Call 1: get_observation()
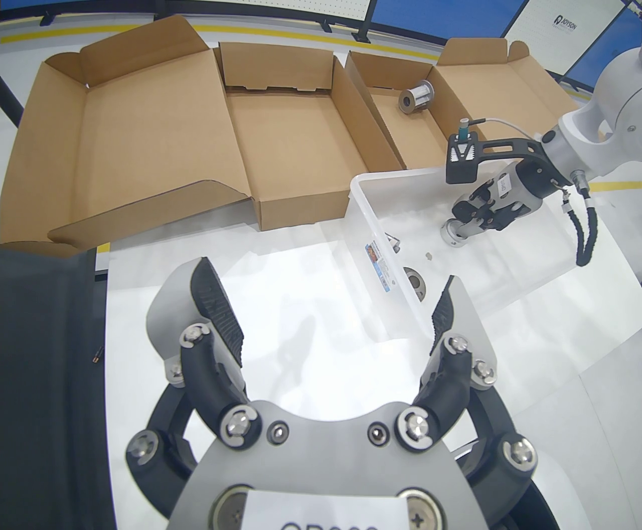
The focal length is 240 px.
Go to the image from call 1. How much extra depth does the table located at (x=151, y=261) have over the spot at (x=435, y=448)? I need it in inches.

9.0 inches

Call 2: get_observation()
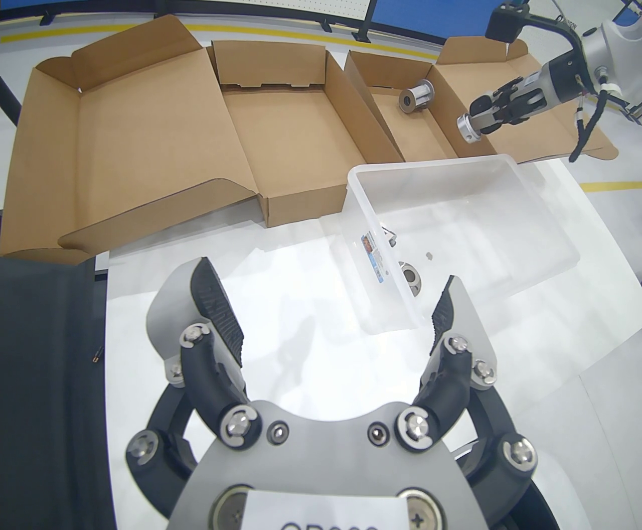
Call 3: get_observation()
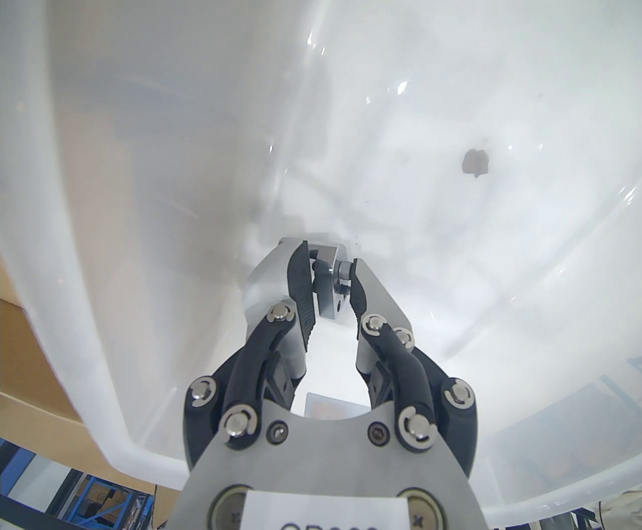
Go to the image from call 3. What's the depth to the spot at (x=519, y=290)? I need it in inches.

5.6 inches

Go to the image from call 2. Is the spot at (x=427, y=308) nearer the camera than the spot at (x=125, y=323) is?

nope

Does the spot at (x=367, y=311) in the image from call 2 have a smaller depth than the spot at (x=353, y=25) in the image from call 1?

yep

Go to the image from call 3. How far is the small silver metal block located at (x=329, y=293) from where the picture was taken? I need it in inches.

5.1 inches

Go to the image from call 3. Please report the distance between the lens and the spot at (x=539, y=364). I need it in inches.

7.1 inches

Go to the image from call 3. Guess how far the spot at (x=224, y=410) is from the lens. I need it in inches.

2.6 inches

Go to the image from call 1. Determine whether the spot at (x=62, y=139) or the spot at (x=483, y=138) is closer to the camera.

the spot at (x=62, y=139)

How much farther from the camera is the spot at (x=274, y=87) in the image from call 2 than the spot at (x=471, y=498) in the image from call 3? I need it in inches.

15.6 inches

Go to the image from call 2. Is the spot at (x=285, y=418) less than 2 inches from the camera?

nope

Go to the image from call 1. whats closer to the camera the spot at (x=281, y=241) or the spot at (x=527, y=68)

the spot at (x=281, y=241)

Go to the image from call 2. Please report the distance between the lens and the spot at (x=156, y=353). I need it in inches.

9.8 inches

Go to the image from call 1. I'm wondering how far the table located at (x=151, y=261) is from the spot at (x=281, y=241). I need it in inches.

6.4 inches

